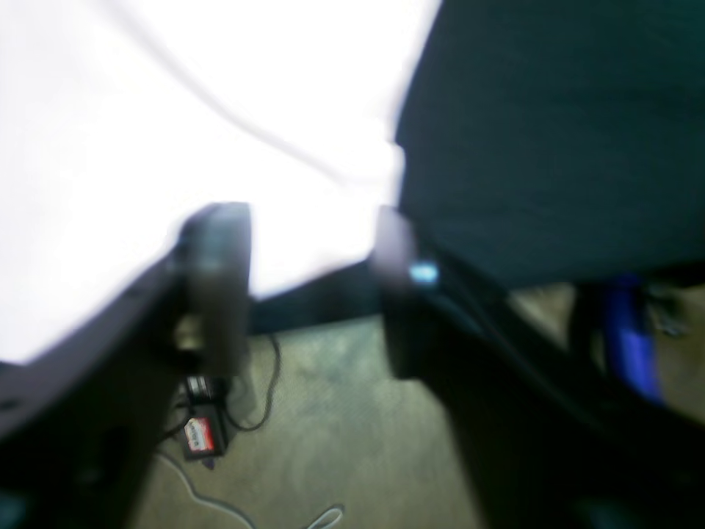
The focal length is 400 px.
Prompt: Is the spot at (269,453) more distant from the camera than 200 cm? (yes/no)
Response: No.

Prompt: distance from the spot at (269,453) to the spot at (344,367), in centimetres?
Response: Somewhere around 30 cm.

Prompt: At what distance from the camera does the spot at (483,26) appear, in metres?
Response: 0.17 m from the camera.

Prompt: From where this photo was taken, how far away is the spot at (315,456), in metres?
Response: Looks like 1.06 m.

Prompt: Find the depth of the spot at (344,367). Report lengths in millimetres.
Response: Around 1042 mm.

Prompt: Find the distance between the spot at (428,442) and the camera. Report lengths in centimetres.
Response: I'd say 110 cm.

